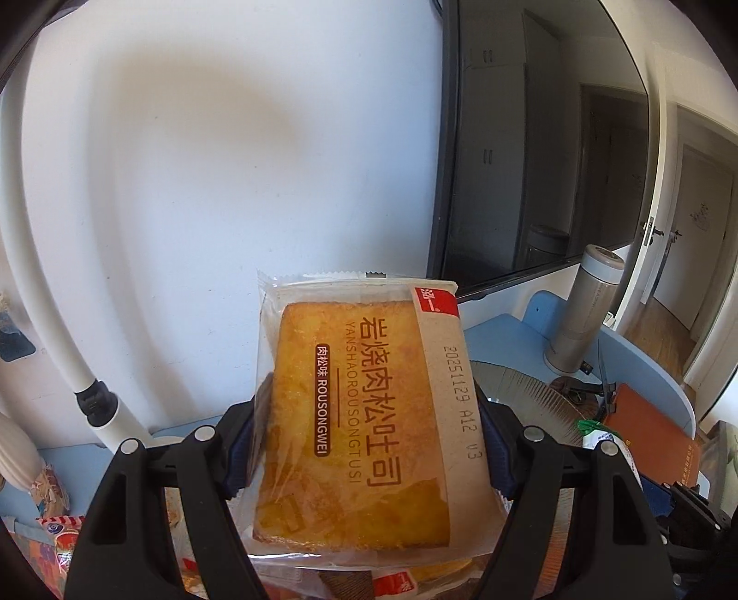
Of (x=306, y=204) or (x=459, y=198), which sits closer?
(x=459, y=198)

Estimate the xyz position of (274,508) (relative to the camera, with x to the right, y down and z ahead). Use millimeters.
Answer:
(-29, 63, 67)

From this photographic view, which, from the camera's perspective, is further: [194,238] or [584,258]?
[584,258]

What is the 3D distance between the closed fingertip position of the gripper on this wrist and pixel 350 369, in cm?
3.7

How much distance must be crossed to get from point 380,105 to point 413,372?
243 mm

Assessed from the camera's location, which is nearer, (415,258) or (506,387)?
(506,387)

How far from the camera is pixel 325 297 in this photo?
12.1 cm

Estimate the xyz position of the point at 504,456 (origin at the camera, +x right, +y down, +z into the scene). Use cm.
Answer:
(4.0, 4.5, 6.8)

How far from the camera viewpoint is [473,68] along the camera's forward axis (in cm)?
13.9

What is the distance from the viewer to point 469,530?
0.061m

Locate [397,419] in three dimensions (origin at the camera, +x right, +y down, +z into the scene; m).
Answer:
(0.009, 0.037, 0.085)

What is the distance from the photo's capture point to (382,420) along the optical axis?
0.280 ft

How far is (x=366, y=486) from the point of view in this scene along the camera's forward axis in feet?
0.237

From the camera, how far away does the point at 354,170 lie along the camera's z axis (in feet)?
0.801

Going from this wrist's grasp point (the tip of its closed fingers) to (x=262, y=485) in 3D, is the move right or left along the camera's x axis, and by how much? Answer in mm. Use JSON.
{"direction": "left", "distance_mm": 34}

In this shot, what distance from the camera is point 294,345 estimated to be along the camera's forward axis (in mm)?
102

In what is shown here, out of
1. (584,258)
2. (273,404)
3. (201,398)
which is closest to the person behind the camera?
(273,404)

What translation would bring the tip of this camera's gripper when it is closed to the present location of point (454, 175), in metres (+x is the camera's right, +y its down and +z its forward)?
(0.060, -0.125, 0.050)

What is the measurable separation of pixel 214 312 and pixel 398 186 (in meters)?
0.222

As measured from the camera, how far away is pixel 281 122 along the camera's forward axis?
0.191m

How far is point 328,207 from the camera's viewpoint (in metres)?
0.251

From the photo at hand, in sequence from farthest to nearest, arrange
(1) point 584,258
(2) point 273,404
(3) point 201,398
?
1. (1) point 584,258
2. (3) point 201,398
3. (2) point 273,404

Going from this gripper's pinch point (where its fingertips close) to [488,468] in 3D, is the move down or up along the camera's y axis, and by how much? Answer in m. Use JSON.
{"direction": "down", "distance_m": 0.019}

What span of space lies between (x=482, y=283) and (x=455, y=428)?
6.92 inches

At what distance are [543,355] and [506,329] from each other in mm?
86

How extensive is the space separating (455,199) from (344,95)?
137mm
